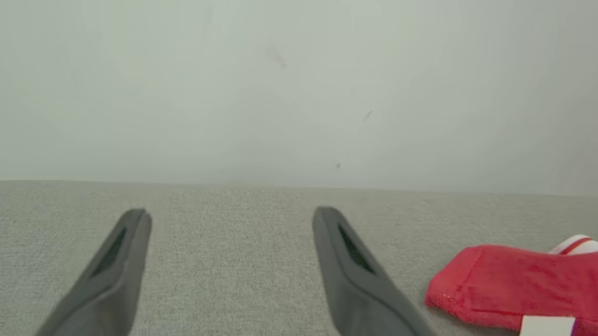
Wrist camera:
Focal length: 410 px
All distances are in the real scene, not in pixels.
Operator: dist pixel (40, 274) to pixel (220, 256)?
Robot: 126 millimeters
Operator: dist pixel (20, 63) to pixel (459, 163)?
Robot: 728 millimeters
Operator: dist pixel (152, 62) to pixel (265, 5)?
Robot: 179 millimeters
